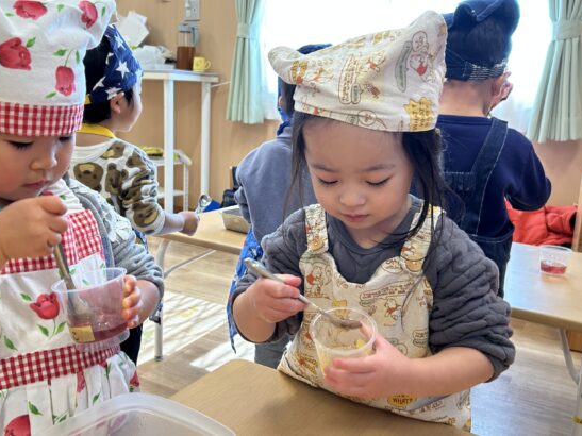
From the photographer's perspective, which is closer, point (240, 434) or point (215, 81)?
point (240, 434)

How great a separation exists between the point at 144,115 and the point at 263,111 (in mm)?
1429

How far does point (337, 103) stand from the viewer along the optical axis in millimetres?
792

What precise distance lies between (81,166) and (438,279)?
39.1 inches

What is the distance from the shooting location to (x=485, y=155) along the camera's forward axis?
153 centimetres

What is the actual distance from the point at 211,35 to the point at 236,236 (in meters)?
3.33

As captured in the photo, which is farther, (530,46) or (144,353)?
(530,46)

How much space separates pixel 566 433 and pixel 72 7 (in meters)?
2.28

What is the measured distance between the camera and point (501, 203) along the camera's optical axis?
1.59m

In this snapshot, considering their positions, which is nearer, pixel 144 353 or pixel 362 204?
pixel 362 204

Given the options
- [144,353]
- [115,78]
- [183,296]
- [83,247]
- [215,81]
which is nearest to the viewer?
[83,247]

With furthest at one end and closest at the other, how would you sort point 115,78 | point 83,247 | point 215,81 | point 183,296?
point 215,81 > point 183,296 > point 115,78 > point 83,247

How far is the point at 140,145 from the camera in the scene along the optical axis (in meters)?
5.52

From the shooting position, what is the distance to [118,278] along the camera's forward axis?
2.67ft

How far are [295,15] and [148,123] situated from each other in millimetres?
1867

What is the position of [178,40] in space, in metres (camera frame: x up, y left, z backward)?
(1.55, 0.99, -4.96)

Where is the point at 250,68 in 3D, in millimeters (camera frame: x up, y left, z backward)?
(1196, 325, -4567)

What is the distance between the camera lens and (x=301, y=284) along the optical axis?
3.12ft

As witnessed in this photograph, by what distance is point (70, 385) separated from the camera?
33.2 inches

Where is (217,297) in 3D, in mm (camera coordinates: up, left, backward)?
(-477, 443, -3425)

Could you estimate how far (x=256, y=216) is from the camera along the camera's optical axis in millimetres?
1709

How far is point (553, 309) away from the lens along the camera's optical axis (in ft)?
4.73

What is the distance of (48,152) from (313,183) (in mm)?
390
